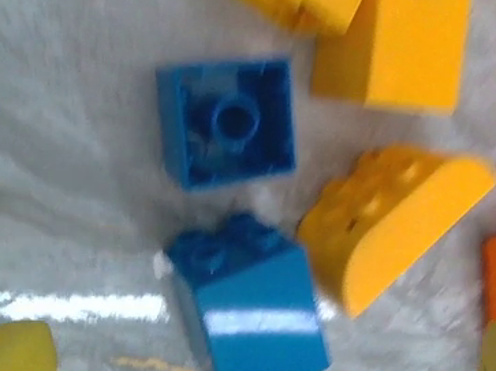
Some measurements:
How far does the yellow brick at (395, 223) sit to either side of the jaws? Right 37 mm
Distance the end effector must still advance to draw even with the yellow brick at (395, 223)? ~61 mm
